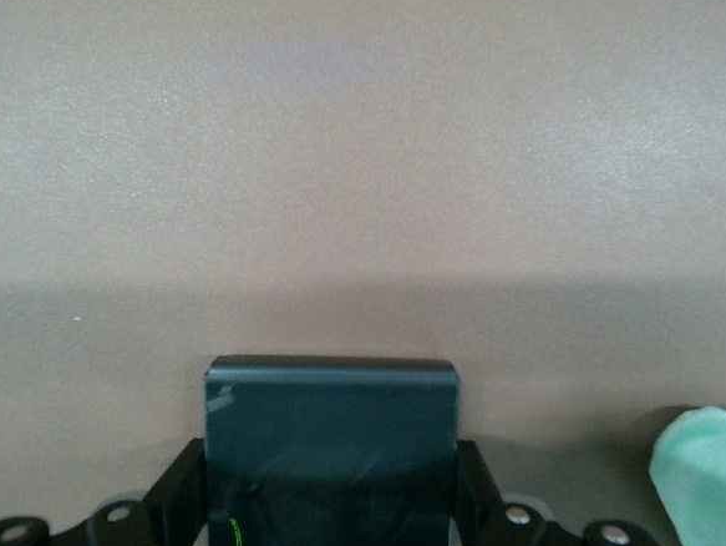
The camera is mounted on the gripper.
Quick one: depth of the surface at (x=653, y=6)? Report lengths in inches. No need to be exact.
6 in
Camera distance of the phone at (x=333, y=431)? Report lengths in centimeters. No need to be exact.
14 cm
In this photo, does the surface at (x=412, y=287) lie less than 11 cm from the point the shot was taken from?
Nope
